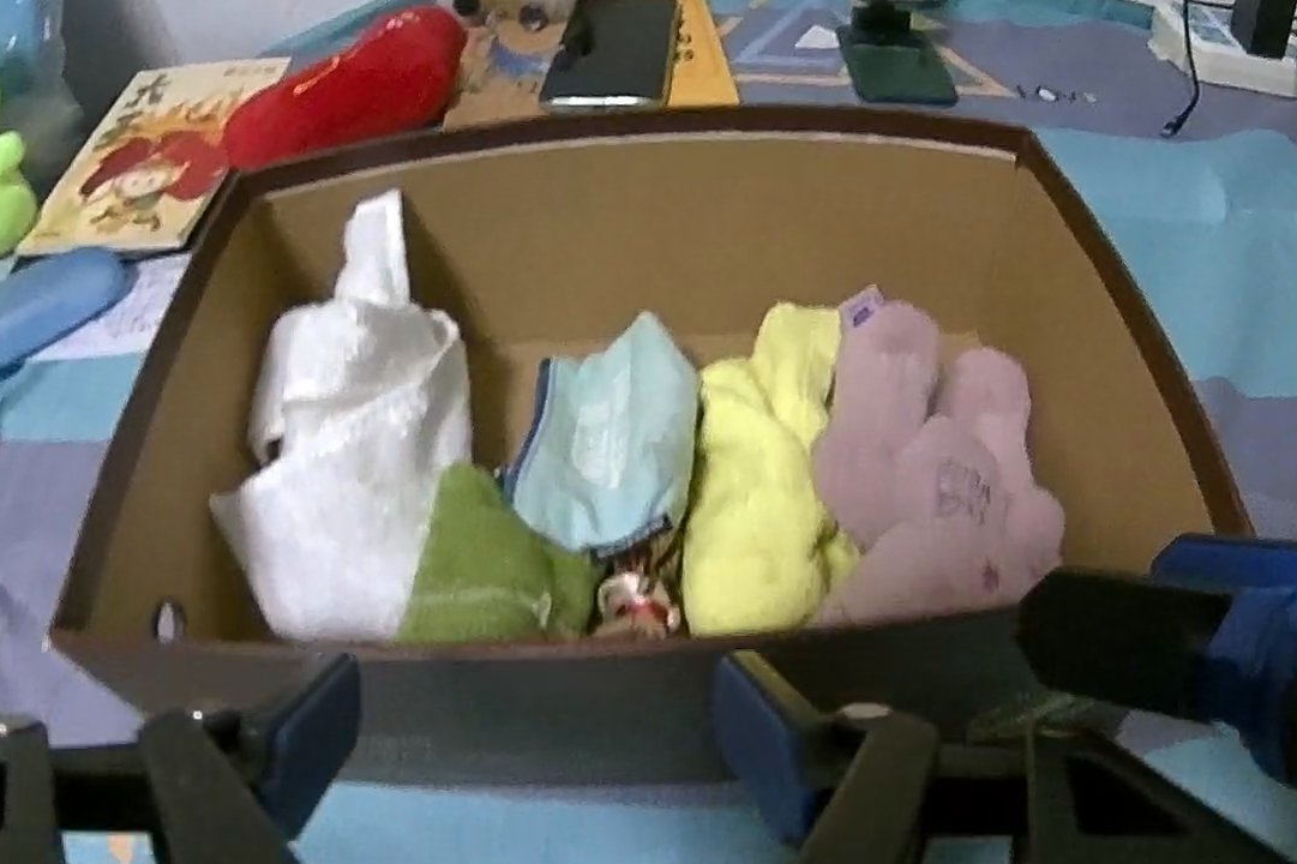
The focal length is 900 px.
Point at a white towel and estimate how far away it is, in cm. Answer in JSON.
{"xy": [362, 436], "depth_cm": 30.2}
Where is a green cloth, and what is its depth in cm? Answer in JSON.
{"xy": [482, 568], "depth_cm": 28.7}
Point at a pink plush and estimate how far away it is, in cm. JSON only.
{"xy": [938, 484], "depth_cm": 27.4}
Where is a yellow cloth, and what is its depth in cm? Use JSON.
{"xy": [758, 484], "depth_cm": 29.6}
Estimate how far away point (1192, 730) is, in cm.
25.2
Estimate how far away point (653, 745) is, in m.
0.24
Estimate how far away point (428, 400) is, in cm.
31.8
